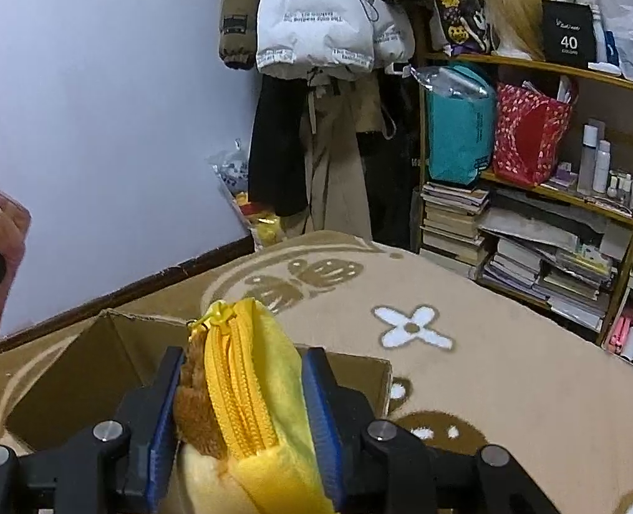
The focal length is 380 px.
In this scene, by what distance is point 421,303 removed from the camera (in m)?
0.489

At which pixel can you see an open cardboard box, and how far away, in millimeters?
(128, 370), 330 millimeters

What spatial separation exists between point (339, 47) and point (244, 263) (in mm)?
547

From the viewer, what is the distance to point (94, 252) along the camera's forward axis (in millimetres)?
1106

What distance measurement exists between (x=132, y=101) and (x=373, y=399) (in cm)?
113.6

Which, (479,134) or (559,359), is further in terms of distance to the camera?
(479,134)

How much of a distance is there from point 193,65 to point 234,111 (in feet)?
0.756

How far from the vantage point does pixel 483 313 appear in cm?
46.7

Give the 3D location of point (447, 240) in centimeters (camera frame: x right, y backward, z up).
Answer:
(40.7, -114.3, 4.9)

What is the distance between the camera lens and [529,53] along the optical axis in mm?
803

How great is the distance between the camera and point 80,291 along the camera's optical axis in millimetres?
1112

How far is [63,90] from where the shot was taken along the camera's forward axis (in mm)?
868

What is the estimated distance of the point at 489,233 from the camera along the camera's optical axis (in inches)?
41.99

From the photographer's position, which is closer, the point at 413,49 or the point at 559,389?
the point at 559,389

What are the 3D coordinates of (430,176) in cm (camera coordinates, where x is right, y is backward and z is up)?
(34.6, -110.6, 23.7)

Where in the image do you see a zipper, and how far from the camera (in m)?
[247,420], 0.084 m

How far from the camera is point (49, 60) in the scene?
804 millimetres

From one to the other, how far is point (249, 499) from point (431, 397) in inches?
12.23

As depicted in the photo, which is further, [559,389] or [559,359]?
[559,359]
